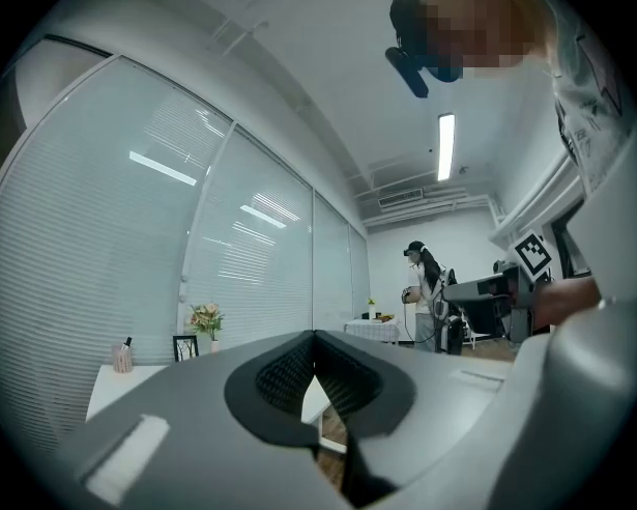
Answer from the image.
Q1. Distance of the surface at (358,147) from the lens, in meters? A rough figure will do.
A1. 2.33 m

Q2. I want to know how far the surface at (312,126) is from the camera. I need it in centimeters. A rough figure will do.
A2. 206 cm

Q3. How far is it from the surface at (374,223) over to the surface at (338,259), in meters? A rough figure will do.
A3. 2.06 m

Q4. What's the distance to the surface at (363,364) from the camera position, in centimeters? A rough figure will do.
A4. 6 cm

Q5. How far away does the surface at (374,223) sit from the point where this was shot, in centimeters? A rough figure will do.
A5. 364 cm

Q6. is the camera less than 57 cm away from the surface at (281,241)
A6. no

